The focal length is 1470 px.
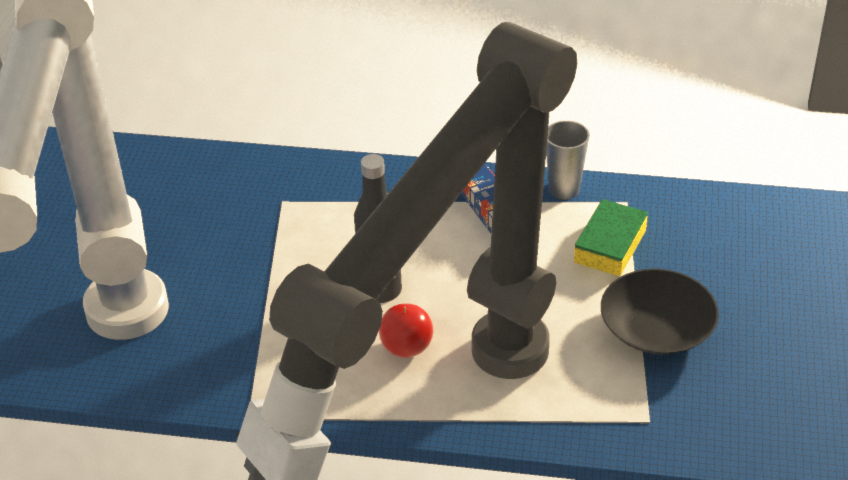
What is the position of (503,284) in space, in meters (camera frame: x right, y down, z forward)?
(0.100, 0.056, 1.845)

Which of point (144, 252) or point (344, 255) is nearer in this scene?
point (344, 255)

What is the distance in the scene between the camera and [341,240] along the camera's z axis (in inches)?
84.17

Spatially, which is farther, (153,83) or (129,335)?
(153,83)

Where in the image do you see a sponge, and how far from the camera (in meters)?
(610, 237), 2.075 meters

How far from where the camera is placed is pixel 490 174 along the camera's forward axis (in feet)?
7.151

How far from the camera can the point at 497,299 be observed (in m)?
1.854

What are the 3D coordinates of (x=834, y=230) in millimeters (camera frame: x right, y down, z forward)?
(596, -14, 2131)

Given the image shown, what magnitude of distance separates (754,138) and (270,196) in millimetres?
1406

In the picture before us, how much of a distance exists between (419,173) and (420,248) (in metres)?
0.569

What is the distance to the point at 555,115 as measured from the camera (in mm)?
3311

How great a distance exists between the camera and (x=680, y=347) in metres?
1.952

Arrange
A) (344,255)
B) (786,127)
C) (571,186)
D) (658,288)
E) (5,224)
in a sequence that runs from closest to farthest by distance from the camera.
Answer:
(344,255)
(5,224)
(658,288)
(571,186)
(786,127)

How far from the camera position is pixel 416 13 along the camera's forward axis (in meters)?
3.624

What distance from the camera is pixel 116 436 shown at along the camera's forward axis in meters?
2.655

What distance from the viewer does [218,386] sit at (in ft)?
6.362

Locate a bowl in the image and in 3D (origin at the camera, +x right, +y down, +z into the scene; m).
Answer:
(659,311), at (0.323, 0.098, 2.010)

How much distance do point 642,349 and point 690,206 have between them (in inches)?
13.45

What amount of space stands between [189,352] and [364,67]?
159.1cm
